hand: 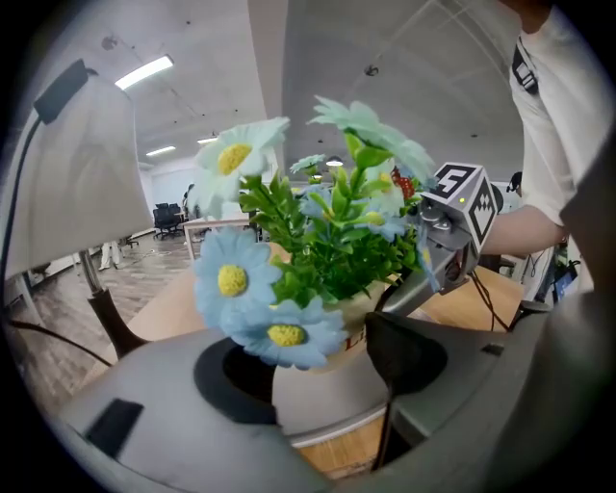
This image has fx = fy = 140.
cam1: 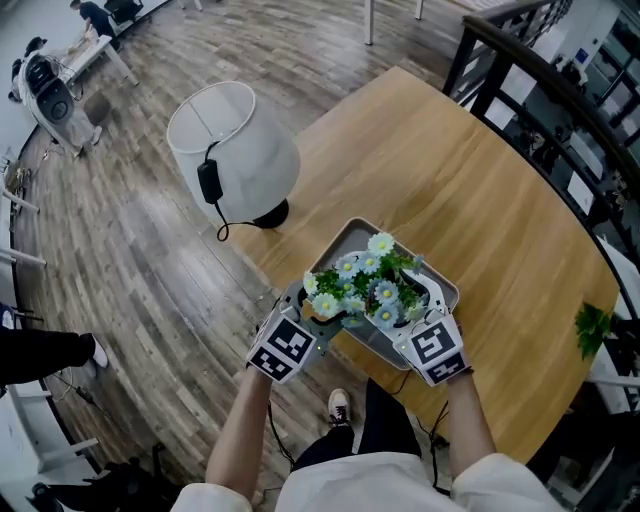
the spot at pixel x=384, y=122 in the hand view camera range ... 10.1 feet
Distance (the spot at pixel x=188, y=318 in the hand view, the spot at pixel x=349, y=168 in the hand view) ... 22.7 feet
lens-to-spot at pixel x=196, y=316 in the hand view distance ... 0.7 feet
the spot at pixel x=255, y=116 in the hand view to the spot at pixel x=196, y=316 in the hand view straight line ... 16.2 feet
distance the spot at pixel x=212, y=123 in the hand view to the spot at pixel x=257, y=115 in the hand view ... 4.6 feet
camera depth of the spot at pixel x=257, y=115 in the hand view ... 10.1 feet
